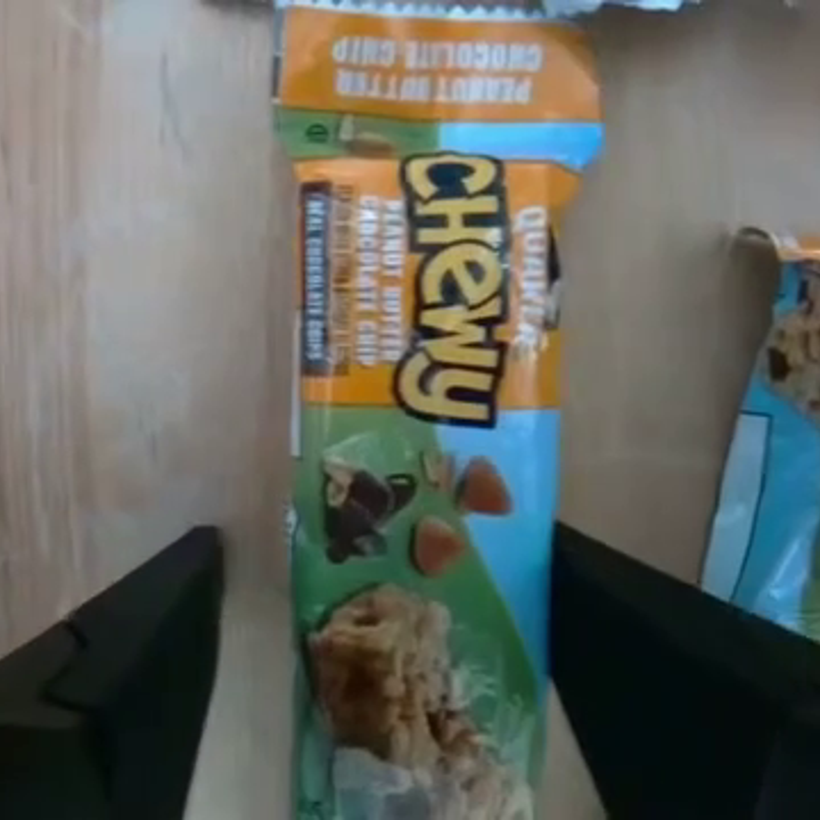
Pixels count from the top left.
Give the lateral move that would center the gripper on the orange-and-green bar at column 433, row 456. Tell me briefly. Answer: Something like 4 mm right.
